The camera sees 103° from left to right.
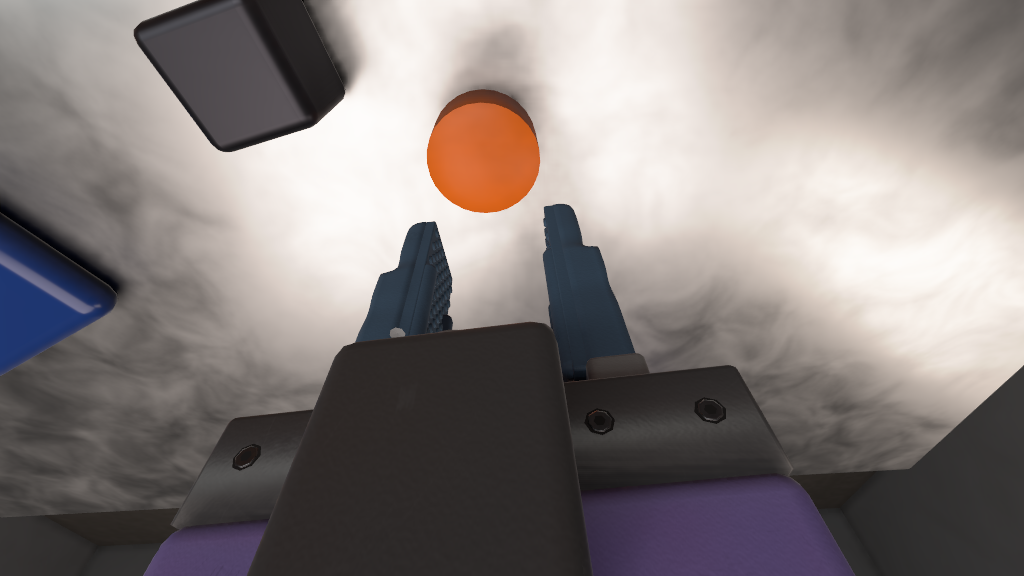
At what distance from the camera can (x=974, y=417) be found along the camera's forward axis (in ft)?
5.400

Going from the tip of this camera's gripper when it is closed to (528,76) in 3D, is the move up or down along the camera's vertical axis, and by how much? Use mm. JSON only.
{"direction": "up", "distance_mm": 89}

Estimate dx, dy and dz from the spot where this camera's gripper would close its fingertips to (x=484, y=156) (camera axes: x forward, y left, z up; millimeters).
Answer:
(38, 7, 46)

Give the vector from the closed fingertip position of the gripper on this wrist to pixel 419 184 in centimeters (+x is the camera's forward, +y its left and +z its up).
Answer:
(8.2, 4.8, 4.4)

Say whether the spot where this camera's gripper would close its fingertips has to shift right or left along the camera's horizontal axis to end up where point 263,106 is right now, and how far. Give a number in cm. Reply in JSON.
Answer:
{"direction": "left", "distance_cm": 9.3}

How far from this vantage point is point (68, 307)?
0.258 m

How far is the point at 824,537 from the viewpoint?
5.1 cm

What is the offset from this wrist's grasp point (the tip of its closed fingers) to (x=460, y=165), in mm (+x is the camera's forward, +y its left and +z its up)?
(40, 18, 42)

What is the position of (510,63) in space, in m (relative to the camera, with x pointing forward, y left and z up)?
(0.201, 0.001, 0.110)

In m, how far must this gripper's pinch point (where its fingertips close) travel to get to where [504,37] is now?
0.108

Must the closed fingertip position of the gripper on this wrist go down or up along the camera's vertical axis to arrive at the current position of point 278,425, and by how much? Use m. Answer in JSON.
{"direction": "down", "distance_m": 0.042}

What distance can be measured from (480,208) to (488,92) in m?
0.056

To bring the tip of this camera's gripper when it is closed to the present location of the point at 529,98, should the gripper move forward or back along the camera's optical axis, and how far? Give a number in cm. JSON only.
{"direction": "forward", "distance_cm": 5.4}

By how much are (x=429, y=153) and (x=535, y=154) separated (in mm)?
51

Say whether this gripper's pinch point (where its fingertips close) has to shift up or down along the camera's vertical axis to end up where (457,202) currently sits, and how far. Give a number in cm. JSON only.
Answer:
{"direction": "up", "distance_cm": 2.8}

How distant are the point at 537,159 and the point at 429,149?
53 millimetres

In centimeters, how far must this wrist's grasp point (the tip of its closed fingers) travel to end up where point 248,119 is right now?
11.4

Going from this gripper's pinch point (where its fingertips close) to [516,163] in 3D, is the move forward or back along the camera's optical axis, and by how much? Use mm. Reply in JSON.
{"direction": "forward", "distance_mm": 41}

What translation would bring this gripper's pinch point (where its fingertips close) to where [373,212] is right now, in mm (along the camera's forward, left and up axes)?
(93, 78, 29)

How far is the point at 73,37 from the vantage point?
7.47 inches
